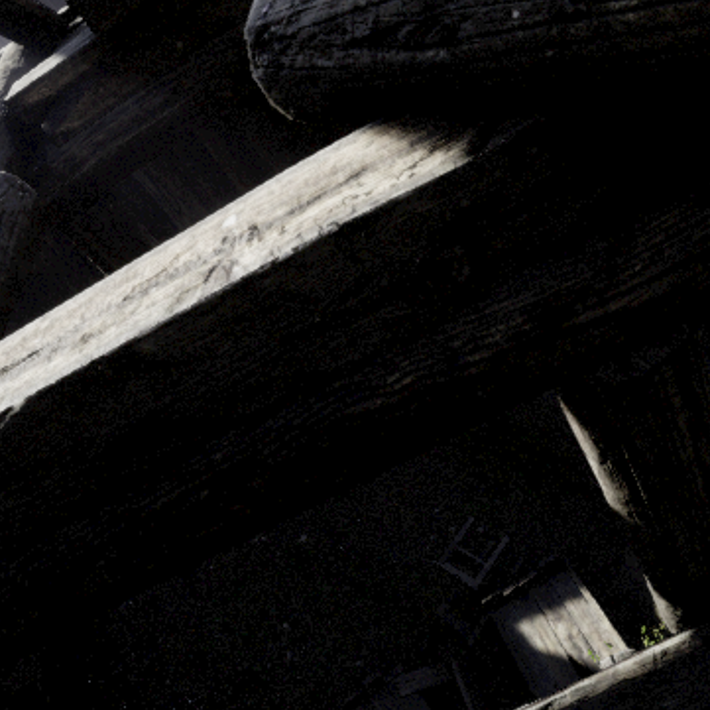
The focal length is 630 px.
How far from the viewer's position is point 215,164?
8262 millimetres

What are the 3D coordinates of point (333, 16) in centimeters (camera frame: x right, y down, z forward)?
(-4, -86, 175)

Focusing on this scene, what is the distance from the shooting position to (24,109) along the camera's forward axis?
506 cm

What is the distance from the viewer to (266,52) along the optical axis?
2.00m

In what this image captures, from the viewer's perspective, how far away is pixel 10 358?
6.35 ft

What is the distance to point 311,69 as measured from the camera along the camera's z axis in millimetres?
1868

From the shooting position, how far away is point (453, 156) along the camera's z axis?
155cm

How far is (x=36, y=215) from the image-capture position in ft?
12.7

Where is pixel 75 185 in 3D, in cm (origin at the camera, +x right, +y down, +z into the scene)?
(-213, -127, 537)

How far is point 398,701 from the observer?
5912 mm

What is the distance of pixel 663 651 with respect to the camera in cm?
312

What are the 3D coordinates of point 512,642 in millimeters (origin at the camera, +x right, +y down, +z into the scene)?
(1541, 2783, 5669)
